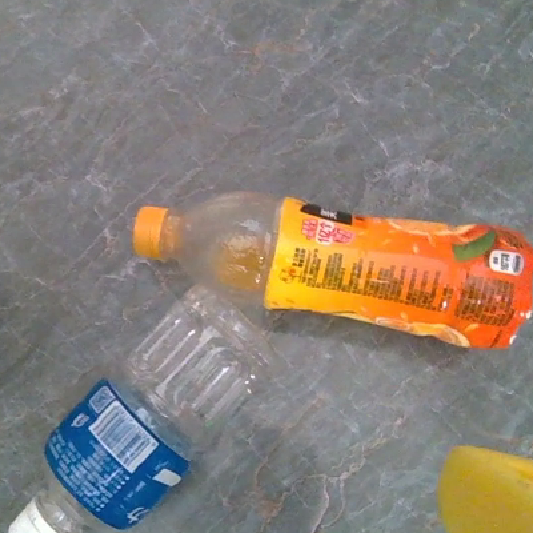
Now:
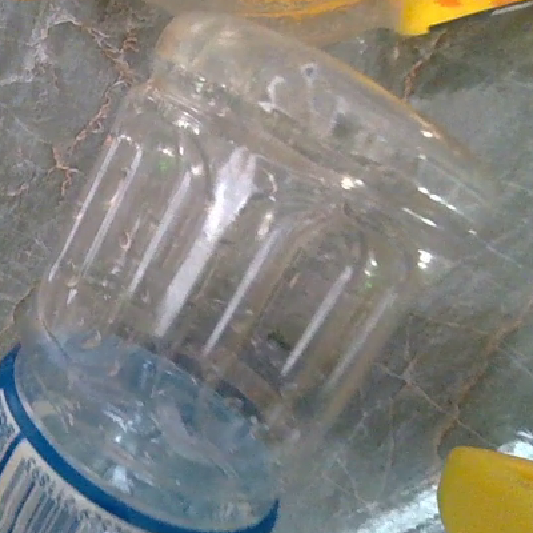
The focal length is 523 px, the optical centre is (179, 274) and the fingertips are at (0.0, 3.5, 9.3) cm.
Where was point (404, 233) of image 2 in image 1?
[251, 363]
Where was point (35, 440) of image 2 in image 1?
[120, 401]
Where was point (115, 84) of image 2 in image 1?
[158, 292]
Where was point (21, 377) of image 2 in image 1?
[114, 384]
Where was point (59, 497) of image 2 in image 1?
[126, 419]
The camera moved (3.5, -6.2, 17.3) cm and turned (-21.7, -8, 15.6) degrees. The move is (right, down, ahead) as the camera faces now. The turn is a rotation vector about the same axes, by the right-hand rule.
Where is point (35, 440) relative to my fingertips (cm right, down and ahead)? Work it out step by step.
In image 1: (120, 401)
Lens distortion: small
Without the rotation = (120, 401) rotated by (21.7, 8, -15.6) degrees = (202, 203)
Shift in y = 203 − 440 = -237 px
Pixels from centre = 203 − 274 = -71 px
Depth = (focal length × move down − pixels from centre × move ahead) / shift = (523 × (-6.2) − (-71) × 17.3) / (-237) = (-3242.6 − (-1228.3)) / (-237) = -2014.3 / (-237) = 8.5 cm
Right of the camera = (x − centre x) × depth / focal length = (35 − 179) × 8.5 / 523 = -2.3 cm
Down from the camera = (y − centre y) × depth / focal length = (440 − 274) × 8.5 / 523 = 2.7 cm
From the fingertips = (right, down, depth) − fingertips = (-2.3, 2.7, 8.5) − (0.0, 3.5, 9.3) = (-2.3, -0.8, -0.8) cm
Between the fingers? maybe
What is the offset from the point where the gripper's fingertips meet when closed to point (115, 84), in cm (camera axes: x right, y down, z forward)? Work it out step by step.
In image 1: (158, 292)
Lens distortion: small
Without the rotation = (158, 292) rotated by (21.7, 8, -15.6) degrees = (210, 83)
Shift in x = 210 − 115 = 95 px
Pixels from centre = 210 − 179 = 31 px
Depth = (focal length × move right − pixels from centre × move ahead) / shift = (523 × 3.5 − 31 × 17.3) / 95 = (1830.5 − 536.3) / 95 = 1294.2 / 95 = 13.6 cm
Right of the camera = (x − centre x) × depth / focal length = (115 − 179) × 13.6 / 523 = -1.7 cm
Down from the camera = (y − centre y) × depth / focal length = (84 − 274) × 13.6 / 523 = -4.9 cm
From the fingertips = (right, down, depth) − fingertips = (-1.7, -4.9, 13.6) − (0.0, 3.5, 9.3) = (-1.7, -8.4, 4.3) cm
Between the fingers? no
